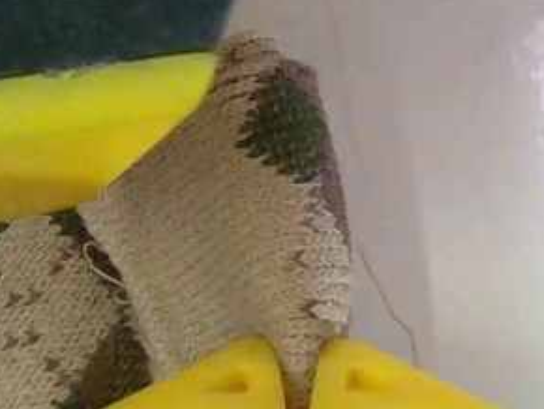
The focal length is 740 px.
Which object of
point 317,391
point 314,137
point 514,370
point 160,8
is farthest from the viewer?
point 514,370

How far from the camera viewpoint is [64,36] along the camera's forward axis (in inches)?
2.06

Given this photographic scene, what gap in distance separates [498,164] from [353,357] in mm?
55

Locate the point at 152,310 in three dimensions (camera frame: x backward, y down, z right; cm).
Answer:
(-10.9, 1.5, -1.7)

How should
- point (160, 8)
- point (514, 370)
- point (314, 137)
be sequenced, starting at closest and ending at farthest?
point (160, 8)
point (314, 137)
point (514, 370)

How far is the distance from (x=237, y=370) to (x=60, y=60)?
45 millimetres

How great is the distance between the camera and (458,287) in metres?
0.123

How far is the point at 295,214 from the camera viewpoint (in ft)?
0.316

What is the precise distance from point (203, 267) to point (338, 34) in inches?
2.09

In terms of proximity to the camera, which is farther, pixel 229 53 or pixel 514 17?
pixel 514 17

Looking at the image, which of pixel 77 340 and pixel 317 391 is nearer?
pixel 317 391

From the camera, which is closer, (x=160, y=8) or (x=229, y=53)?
(x=160, y=8)

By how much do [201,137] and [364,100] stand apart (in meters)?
0.038

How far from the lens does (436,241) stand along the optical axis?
124 mm

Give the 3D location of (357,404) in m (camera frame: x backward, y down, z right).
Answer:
(-0.077, 0.020, 0.009)

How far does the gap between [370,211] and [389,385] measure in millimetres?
47

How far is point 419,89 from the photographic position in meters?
0.130

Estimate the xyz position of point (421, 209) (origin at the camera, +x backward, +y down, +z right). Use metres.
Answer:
(-0.125, 0.001, 0.025)

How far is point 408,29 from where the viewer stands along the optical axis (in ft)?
0.434

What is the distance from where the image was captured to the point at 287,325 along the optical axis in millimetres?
94

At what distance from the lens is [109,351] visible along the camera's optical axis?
112 mm

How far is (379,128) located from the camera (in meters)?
0.128
